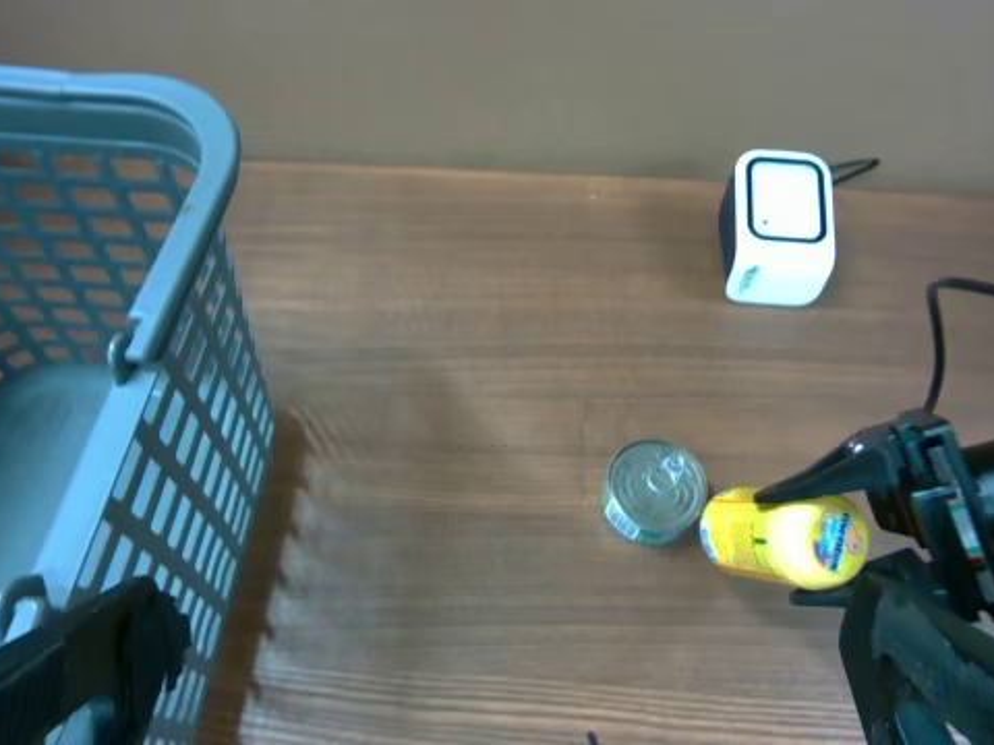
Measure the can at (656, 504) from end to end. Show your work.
Actual size ≈ 7.8 cm
Opposite edges: (656, 441), (656, 545)
Apparent size = 545 - 441 = 104 px
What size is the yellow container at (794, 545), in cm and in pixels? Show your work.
Actual size ≈ 9.9 cm
Opposite edges: (701, 531), (868, 547)
Apparent size = √((868 - 701)² + (547 - 531)²) = 168 px
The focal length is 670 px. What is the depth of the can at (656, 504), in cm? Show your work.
Depth = focal length × actual size / apparent size = 670 × 7.8 / 104 = 50.2 cm
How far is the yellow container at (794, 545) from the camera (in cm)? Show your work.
Depth = focal length × actual size / apparent size = 670 × 9.9 / 168 = 39.5 cm
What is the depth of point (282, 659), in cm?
46.0
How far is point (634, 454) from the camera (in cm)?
51.4
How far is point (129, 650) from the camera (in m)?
0.086
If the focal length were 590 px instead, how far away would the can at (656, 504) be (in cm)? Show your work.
Depth = focal length × actual size / apparent size = 590 × 7.8 / 104 = 44.2 cm
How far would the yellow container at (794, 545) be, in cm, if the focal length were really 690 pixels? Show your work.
Depth = focal length × actual size / apparent size = 690 × 9.9 / 168 = 40.7 cm
